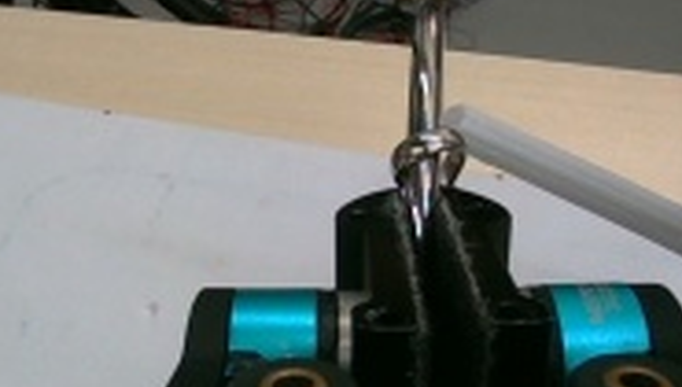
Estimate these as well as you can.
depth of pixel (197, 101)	40 centimeters
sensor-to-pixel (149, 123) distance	39 centimeters
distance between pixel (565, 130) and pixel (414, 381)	28 centimeters
